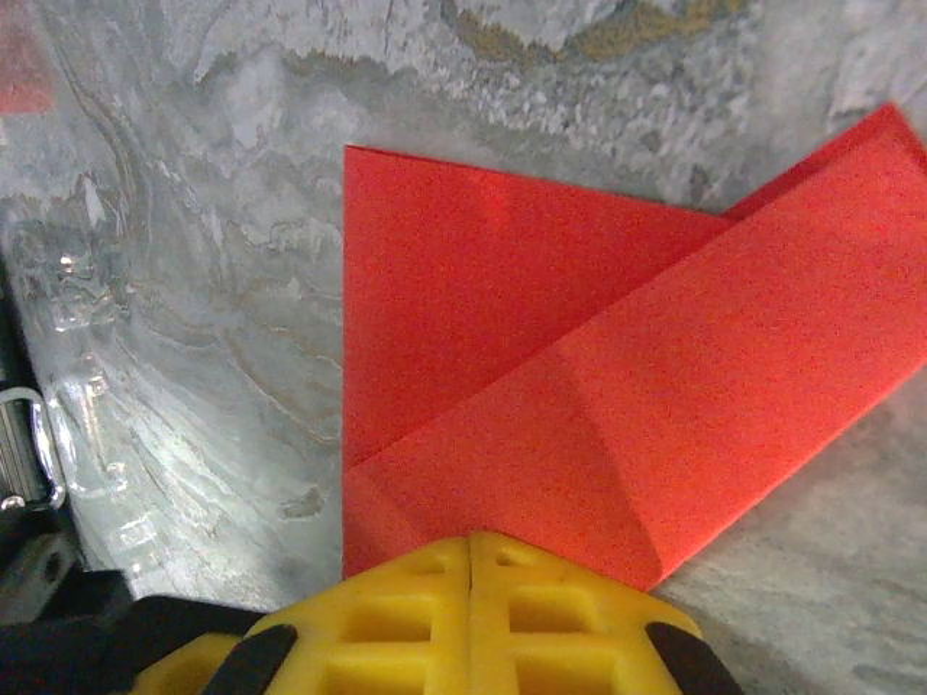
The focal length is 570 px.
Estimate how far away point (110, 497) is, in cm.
31.7
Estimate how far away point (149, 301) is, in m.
0.187
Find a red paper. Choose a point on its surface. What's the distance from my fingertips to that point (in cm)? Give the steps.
Where the fingertips would meet: at (471, 562), depth ≈ 9.3 cm
Red paper: at (565, 387), depth ≈ 7.2 cm
Forward = object depth − fingertip depth = 7.2 − 9.3 = -2.1 cm
Right of the fingertips ≈ 1.2 cm
Down from the fingertips ≈ -3.0 cm
Straight-line distance = √(forward² + right² + down²) = √((-2.1)² + 1.2² + (-3.0)²) = 3.9 cm
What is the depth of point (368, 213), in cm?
9.3
